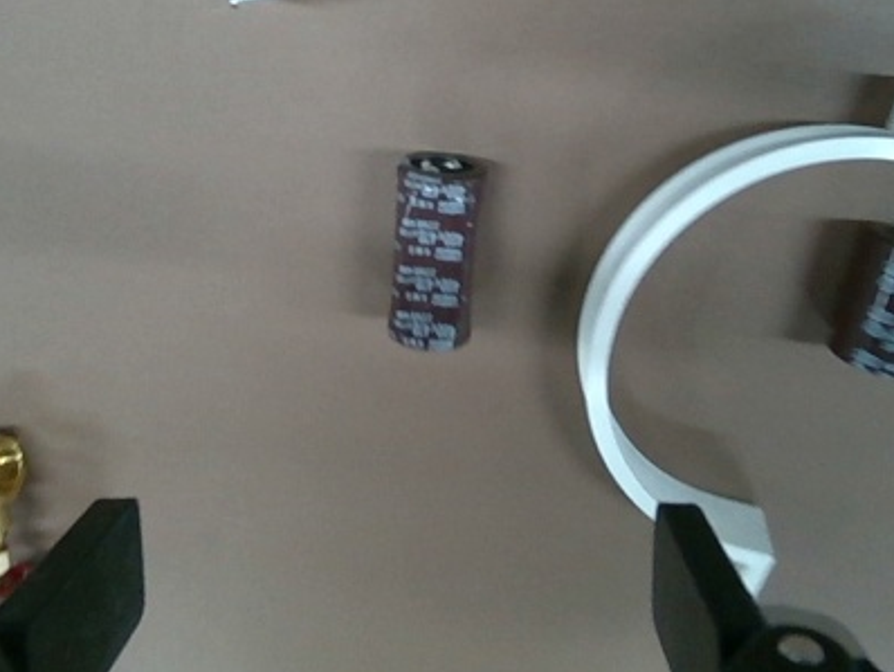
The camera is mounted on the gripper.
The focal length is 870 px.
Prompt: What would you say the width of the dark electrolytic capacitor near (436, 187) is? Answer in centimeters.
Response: 2.5 cm

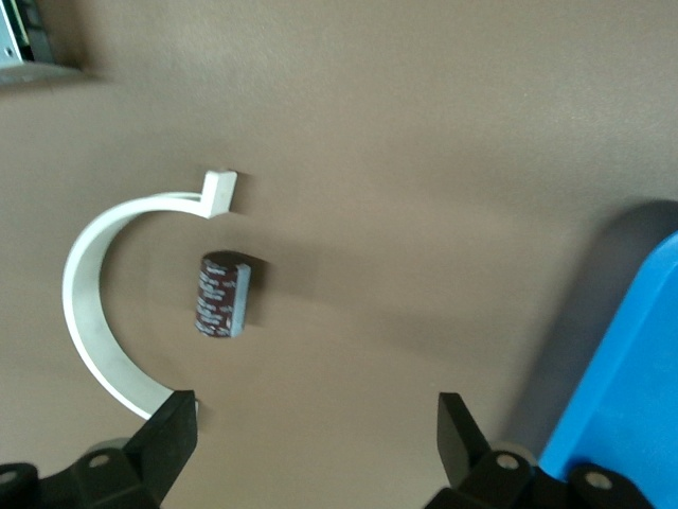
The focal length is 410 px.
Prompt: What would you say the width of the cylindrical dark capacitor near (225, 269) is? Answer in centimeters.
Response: 2.7 cm

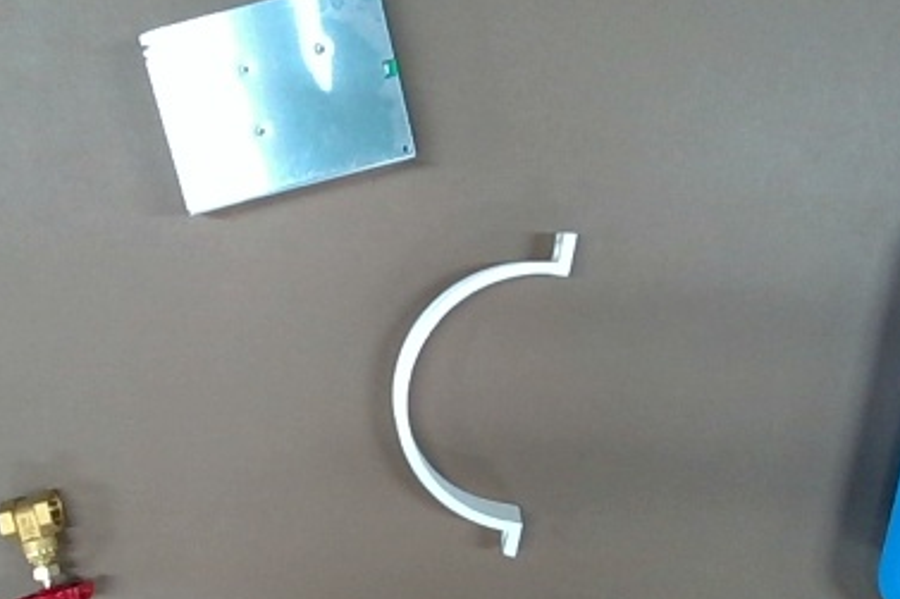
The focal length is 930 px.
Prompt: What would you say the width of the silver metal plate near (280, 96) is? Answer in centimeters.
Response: 13.0 cm

